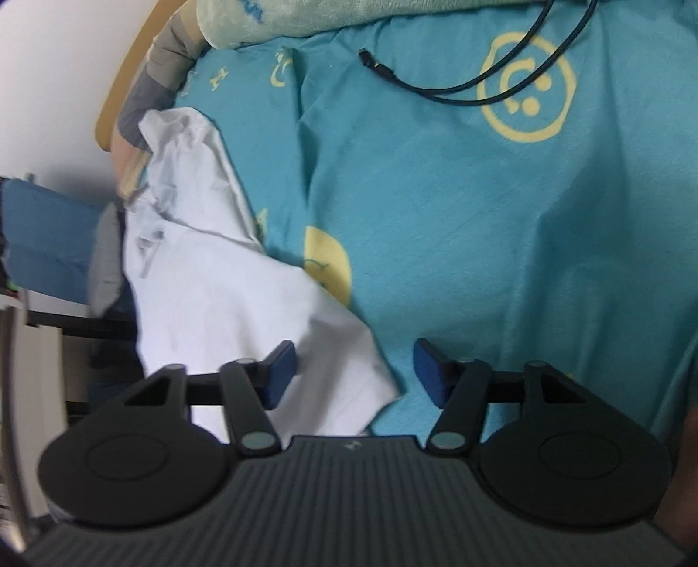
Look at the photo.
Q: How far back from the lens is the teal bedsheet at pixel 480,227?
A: It's roughly 15.5 centimetres from the lens.
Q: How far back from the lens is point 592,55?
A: It's roughly 11.0 centimetres from the lens.
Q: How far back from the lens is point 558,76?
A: It's roughly 13.0 centimetres from the lens.
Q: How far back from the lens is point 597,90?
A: It's roughly 11.3 centimetres from the lens.
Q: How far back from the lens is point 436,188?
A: It's roughly 17.5 centimetres from the lens.
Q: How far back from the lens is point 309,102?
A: It's roughly 26.2 centimetres from the lens.
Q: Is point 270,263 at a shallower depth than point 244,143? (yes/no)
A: yes
